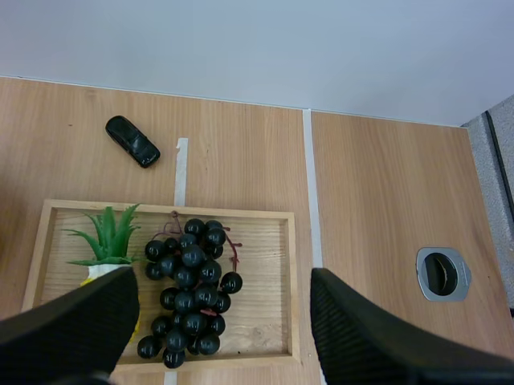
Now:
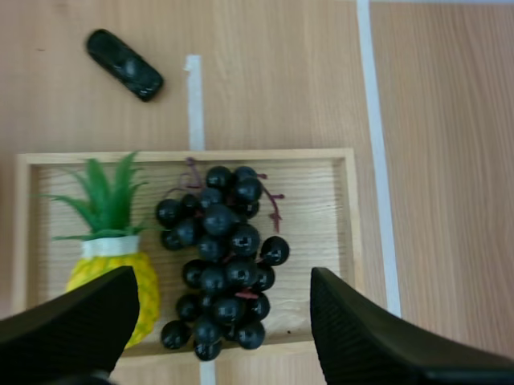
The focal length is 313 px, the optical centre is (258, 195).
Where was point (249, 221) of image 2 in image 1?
[214, 260]
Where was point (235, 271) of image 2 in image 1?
[201, 294]
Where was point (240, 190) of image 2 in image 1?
[209, 236]
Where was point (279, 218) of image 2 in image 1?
[237, 261]
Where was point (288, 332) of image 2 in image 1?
[238, 352]
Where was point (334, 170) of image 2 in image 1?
[280, 228]
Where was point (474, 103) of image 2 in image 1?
[383, 186]
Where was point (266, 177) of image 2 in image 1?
[229, 230]
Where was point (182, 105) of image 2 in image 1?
[171, 172]
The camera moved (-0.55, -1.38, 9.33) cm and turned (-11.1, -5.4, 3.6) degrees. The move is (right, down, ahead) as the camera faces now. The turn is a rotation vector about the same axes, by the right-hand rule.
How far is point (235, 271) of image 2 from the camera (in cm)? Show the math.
Match in image 1: (201, 294)
Lens distortion: small
Without the rotation = (201, 294) rotated by (11.1, 5.4, -3.6) degrees = (237, 232)
Shift in y = 232 - 271 = -39 px
Pixels from centre = 232 - 195 = 37 px
Depth = (focal length * move down - pixels from centre * move ahead) / shift = (313 * (-1.38) - 37 * 9.33) / (-39) = (-431.94 - 345.21) / (-39) = -777.15 / (-39) = 19.9 cm
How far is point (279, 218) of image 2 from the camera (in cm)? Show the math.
Match in image 1: (237, 261)
Lens distortion: small
Without the rotation = (237, 261) rotated by (11.1, 5.4, -3.6) degrees = (269, 200)
Shift in y = 200 - 218 = -18 px
Pixels from centre = 200 - 195 = 5 px
Depth = (focal length * move down - pixels from centre * move ahead) / shift = (313 * (-1.38) - 5 * 9.33) / (-18) = (-431.94 - 46.65) / (-18) = -478.59 / (-18) = 26.6 cm
